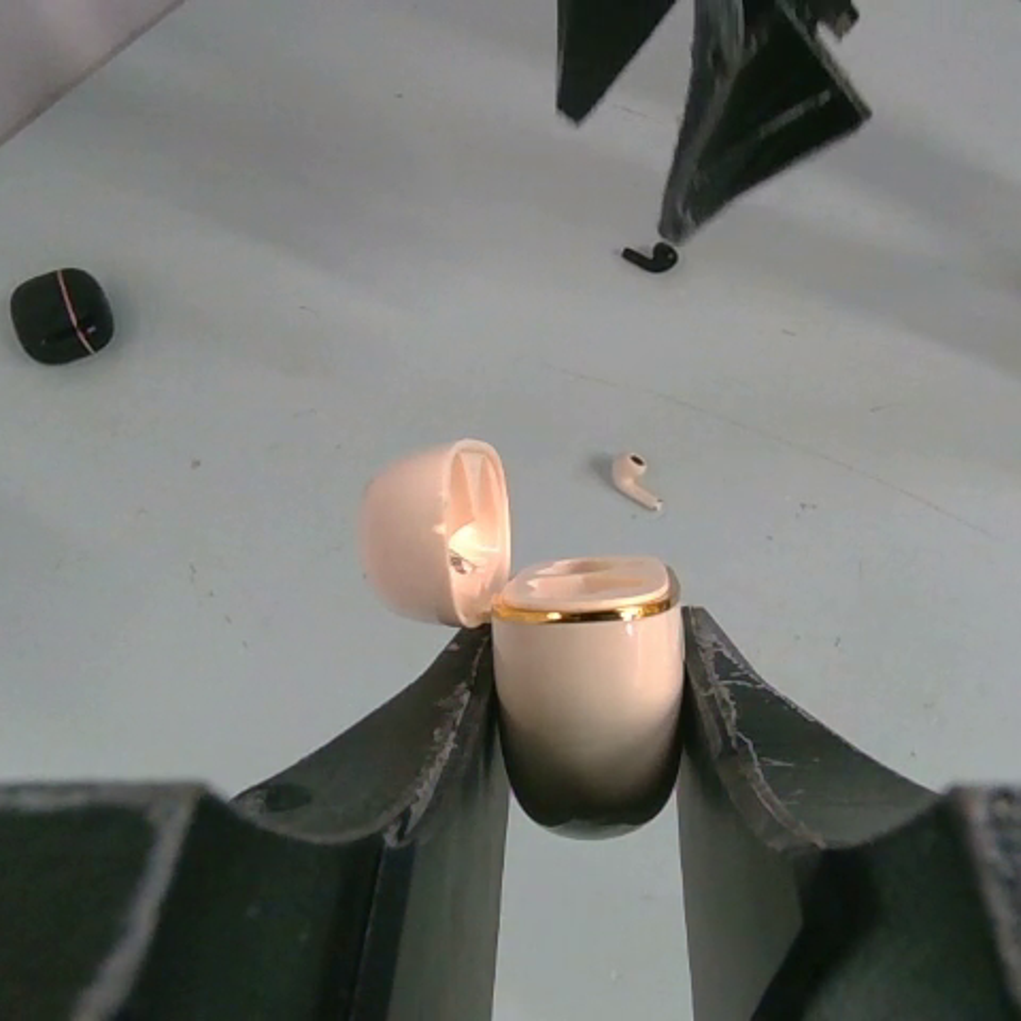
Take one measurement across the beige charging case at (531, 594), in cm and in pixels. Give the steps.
Actual size: about 4.9 cm
Edges: (431, 449), (668, 792)
Size in pixels = sqrt((668 - 431)^2 + (792 - 449)^2) = 417 px
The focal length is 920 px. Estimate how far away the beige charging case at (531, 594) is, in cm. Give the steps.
Distance = focal length * actual size / size in pixels = 920 * 4.9 / 417 = 10.8 cm
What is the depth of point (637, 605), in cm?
10.2
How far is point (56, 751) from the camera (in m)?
0.373
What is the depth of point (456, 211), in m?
0.528
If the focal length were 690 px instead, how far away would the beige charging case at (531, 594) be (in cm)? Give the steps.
Distance = focal length * actual size / size in pixels = 690 * 4.9 / 417 = 8.1 cm
